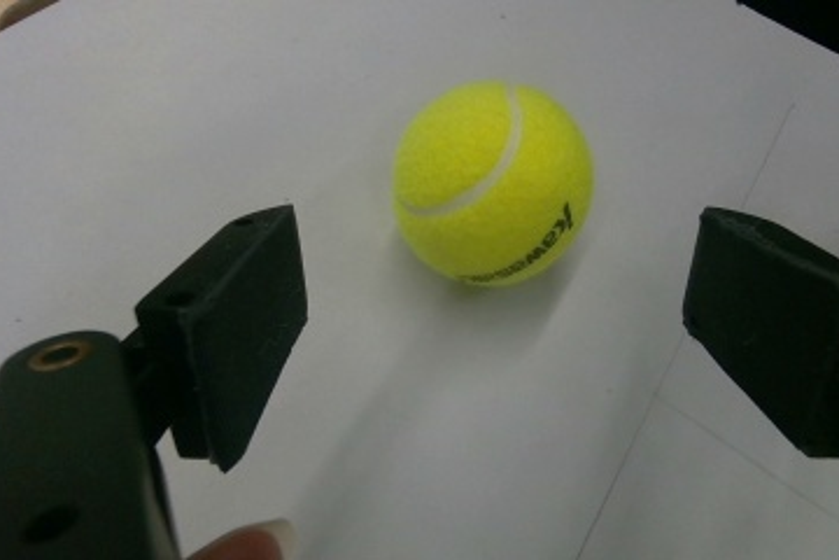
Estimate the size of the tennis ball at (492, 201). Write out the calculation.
Real size ≈ 6.2 cm
Edge pixels: (492, 82), (492, 285)
Size in pixels = 285 − 82 = 203 px
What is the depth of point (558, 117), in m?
0.150
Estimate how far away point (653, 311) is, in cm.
20.0
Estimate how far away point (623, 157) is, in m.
0.233
